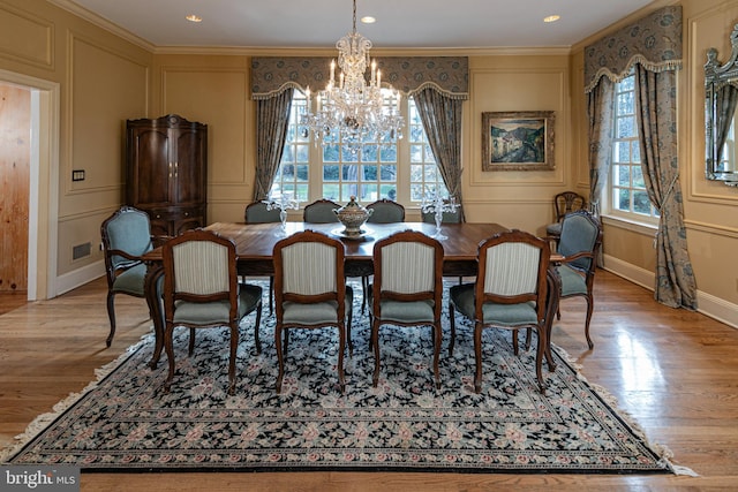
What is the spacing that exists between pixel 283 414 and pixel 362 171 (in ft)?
15.4

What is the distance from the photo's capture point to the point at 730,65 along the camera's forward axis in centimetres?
375

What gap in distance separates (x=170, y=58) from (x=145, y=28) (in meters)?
0.85

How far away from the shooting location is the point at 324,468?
2.05 metres

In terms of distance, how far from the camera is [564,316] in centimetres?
421

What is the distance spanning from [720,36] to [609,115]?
1.70m

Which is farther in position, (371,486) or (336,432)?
(336,432)

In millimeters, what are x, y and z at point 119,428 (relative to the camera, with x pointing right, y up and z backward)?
(-1220, -891, -2357)

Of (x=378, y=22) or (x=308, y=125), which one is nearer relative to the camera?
(x=308, y=125)

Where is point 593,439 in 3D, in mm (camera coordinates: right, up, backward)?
(1052, -909, -2262)

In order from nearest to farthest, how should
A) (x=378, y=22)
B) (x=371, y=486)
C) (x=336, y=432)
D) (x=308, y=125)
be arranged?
(x=371, y=486)
(x=336, y=432)
(x=308, y=125)
(x=378, y=22)

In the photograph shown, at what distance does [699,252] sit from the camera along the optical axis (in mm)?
4285

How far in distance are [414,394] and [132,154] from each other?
15.3 ft

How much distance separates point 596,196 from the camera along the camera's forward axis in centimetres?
590

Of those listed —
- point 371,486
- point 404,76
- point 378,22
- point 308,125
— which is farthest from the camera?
point 404,76

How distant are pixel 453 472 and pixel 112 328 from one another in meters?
2.70

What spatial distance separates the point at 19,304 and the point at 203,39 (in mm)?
3690

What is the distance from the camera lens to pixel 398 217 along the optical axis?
4797 mm

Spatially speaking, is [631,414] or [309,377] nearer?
[631,414]

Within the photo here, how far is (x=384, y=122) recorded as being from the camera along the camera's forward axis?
4125mm

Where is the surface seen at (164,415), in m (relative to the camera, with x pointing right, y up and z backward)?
(-1.05, -0.87, -2.48)

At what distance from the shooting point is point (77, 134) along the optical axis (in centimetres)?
504

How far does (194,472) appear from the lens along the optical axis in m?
2.02
